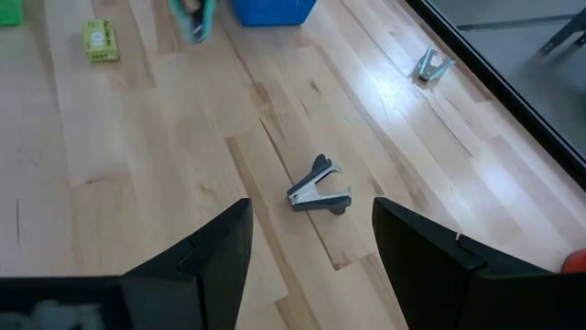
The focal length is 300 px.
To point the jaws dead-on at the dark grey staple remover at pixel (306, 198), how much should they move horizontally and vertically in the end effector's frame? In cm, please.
In the tool frame, pointing the fingers straight at the dark grey staple remover at pixel (306, 198) calls for a shift of 0.2 centimetres to the right and 6.6 centimetres down.

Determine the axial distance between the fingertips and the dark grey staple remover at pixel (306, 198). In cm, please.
The approach depth from the fingertips to the dark grey staple remover at pixel (306, 198) is about 14.2 centimetres.

